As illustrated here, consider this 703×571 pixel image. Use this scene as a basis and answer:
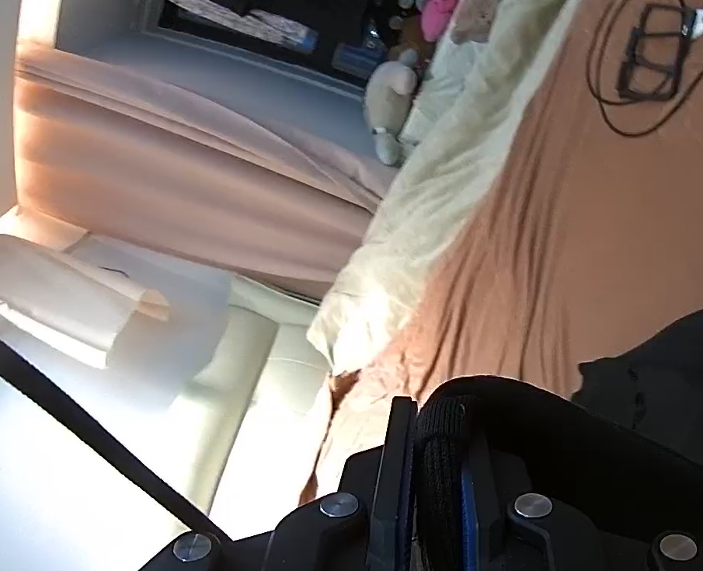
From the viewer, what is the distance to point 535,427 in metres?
0.112

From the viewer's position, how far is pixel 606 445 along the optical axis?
108 mm

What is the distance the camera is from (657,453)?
0.105 m

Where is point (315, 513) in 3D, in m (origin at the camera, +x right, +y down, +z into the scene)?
(-0.008, 0.040, 0.081)

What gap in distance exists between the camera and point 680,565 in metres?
0.054

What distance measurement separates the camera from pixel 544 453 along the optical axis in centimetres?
11.2

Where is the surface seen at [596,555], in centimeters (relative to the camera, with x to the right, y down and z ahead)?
(3.6, 4.2, 6.0)

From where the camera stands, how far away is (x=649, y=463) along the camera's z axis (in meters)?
0.105

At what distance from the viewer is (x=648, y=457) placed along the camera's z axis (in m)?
0.105

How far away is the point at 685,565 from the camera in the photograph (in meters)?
0.054

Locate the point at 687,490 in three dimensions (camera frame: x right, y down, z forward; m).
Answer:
(0.090, 0.058, 0.103)

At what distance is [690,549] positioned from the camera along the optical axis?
0.187ft
